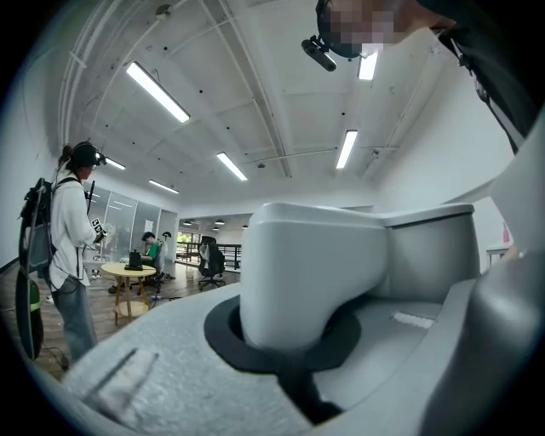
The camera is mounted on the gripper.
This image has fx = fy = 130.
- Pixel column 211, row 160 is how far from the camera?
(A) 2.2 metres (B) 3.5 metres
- B
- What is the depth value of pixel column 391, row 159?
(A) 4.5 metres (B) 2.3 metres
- B
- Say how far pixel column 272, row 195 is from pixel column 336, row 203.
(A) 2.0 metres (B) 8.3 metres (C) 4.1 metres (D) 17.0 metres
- A
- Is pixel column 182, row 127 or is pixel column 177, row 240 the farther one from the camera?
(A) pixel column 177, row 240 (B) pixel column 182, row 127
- A
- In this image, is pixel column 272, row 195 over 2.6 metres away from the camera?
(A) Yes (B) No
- A
